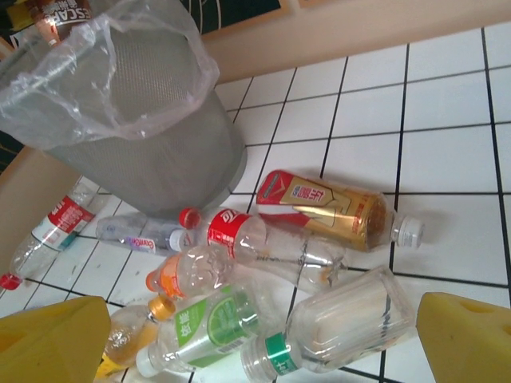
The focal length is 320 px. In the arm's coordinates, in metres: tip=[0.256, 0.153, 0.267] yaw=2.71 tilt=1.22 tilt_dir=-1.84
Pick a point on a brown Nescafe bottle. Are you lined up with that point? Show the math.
Brown Nescafe bottle: at (56, 16)
Going straight down, the gripper lands: below the picture
Gap right in the picture ≈ -0.181 m
Gap up in the picture ≈ 0.295 m
Picture right, in the arm's axes = (cos(yaw), sin(yaw)) = (cos(2.71), sin(2.71)) = (-0.908, 0.418)
Picture up, in the arm's axes = (-sin(yaw), cos(yaw)) = (-0.418, -0.908)
Move = gap right · picture right + gap up · picture up = -0.181 · (-0.908, 0.418) + 0.295 · (-0.418, -0.908) = (0.041, -0.344) m
Goal = tip + move = (0.256, 0.153) + (0.041, -0.344) = (0.297, -0.191) m
Length of the move = √(0.041² + (-0.344)²) = 0.346 m
Lined up (within 0.02 m)? 0.346 ≥ 0.02, so no
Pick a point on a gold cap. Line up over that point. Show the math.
Gold cap: at (160, 306)
Going straight down, the gripper lands: below the picture
Gap right in the picture ≈ -0.224 m
Gap up in the picture ≈ 0.114 m
Picture right, in the arm's axes = (cos(yaw), sin(yaw)) = (cos(2.71), sin(2.71)) = (-0.908, 0.418)
Picture up, in the arm's axes = (-sin(yaw), cos(yaw)) = (-0.418, -0.908)
Move = gap right · picture right + gap up · picture up = -0.224 · (-0.908, 0.418) + 0.114 · (-0.418, -0.908) = (0.156, -0.197) m
Goal = tip + move = (0.256, 0.153) + (0.156, -0.197) = (0.412, -0.044) m
Length of the move = √(0.156² + (-0.197)²) = 0.251 m
Lined up before the move (within 0.02 m)? 0.251 ≥ 0.02, so no
